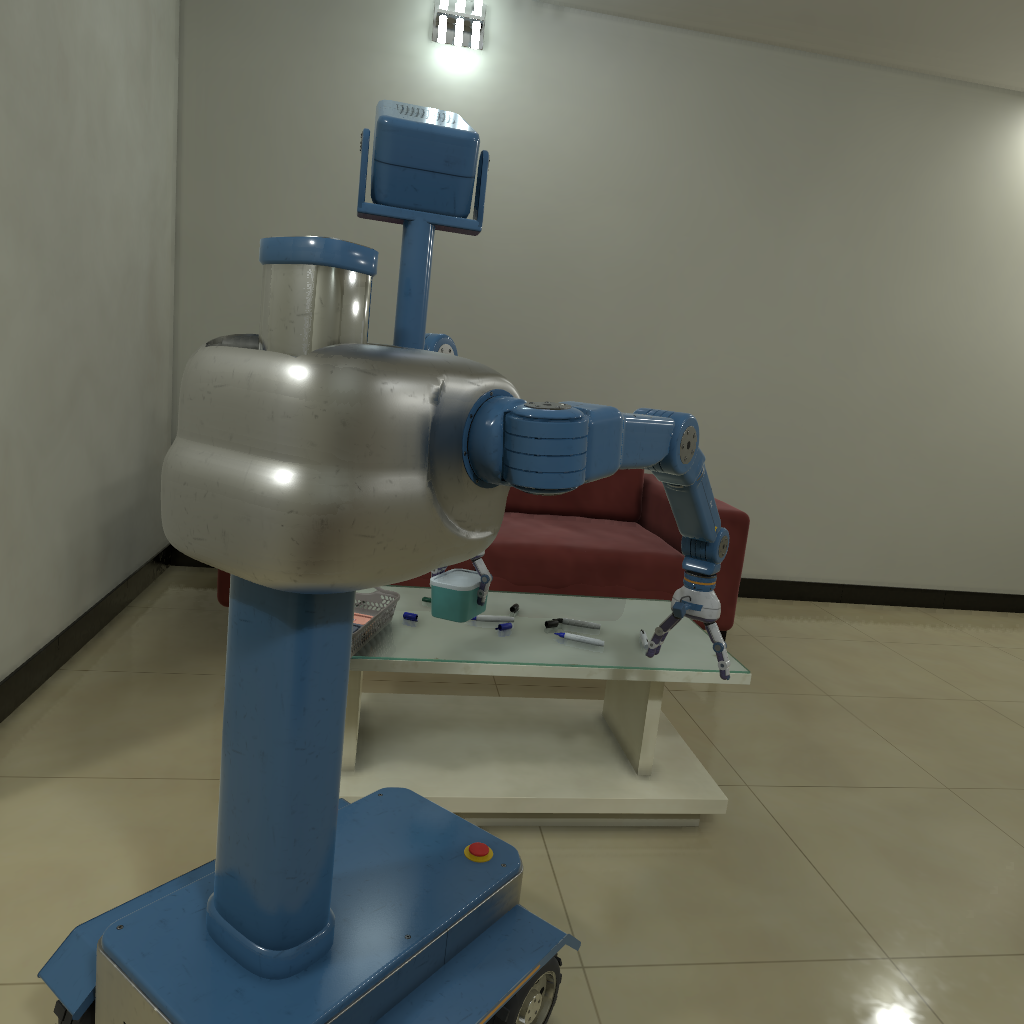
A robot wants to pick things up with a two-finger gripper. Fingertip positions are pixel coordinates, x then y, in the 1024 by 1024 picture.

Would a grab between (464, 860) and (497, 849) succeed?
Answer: Yes

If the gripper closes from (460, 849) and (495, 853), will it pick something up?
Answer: Yes

